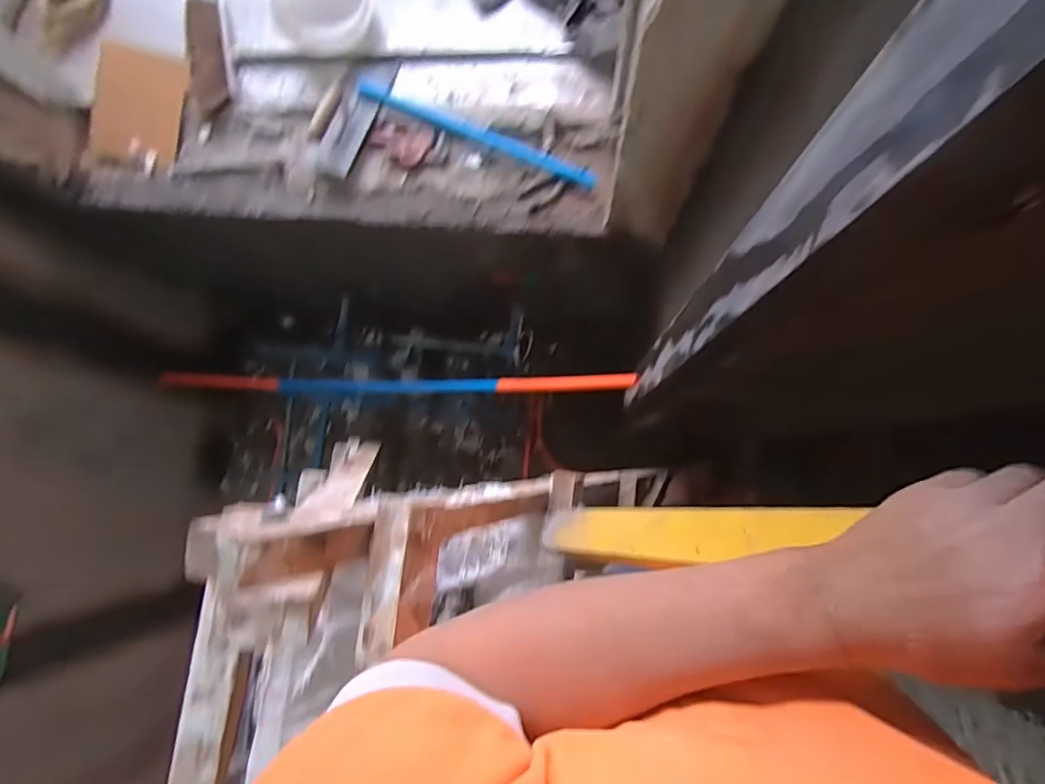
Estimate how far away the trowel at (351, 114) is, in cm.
109.4
